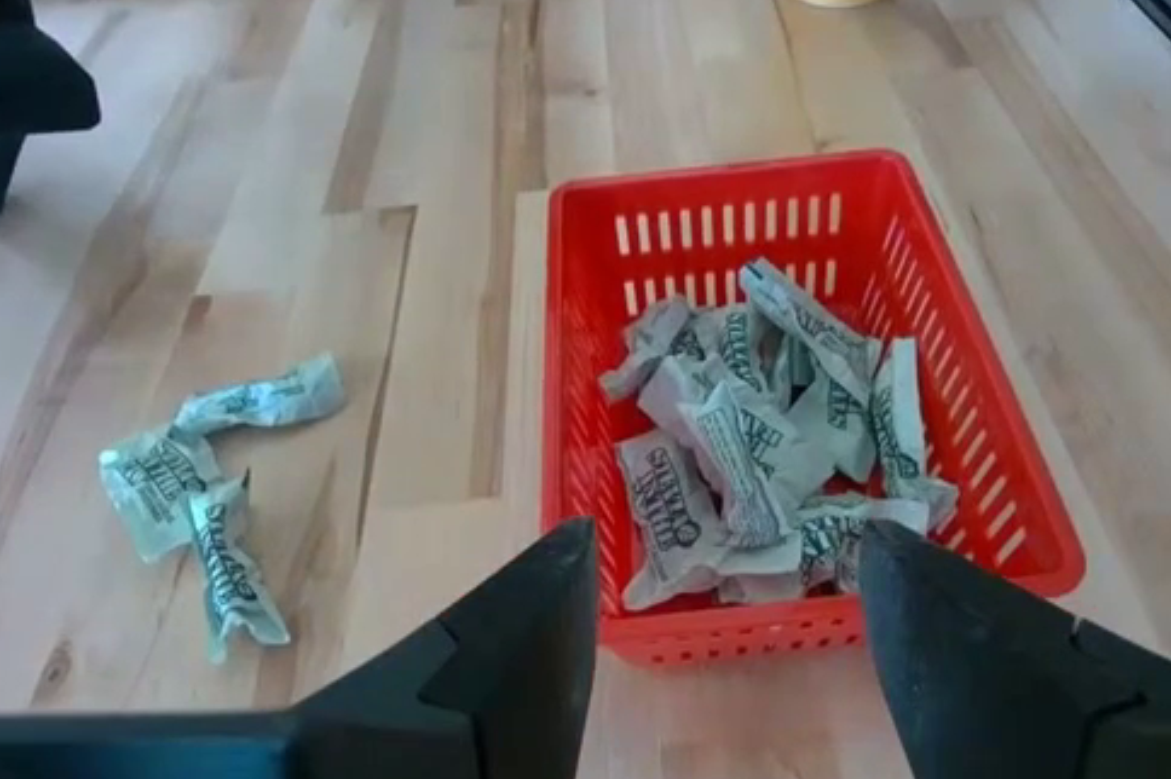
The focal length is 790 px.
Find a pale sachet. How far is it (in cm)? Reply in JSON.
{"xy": [296, 397], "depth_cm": 26.6}
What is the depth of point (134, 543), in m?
0.24
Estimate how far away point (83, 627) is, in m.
0.23
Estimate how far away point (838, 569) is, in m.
0.20
